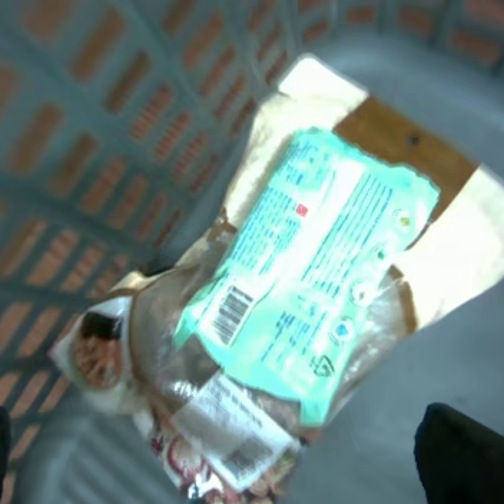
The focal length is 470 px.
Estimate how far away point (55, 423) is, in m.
0.262
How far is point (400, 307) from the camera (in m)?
0.222
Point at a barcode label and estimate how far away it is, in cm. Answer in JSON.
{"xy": [236, 302], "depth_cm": 20.5}
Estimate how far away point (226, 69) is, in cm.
21.2
